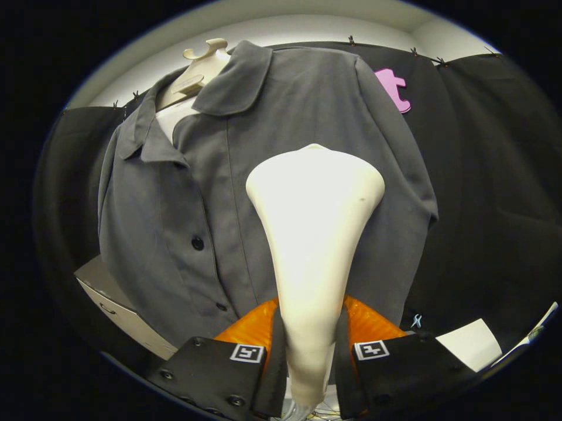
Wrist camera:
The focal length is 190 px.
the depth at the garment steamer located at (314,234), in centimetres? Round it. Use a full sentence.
The garment steamer located at (314,234) sits 10 cm from the camera.
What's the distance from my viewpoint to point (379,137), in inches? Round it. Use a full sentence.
In camera coordinates, point (379,137) has a depth of 5 in.
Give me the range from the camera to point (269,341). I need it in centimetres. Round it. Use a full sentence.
Relative to the camera, point (269,341) sits at a depth of 7 cm.
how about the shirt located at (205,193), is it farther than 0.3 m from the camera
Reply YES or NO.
NO
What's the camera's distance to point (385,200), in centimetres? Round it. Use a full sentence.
The depth of point (385,200) is 14 cm.
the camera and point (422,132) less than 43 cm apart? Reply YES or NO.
NO
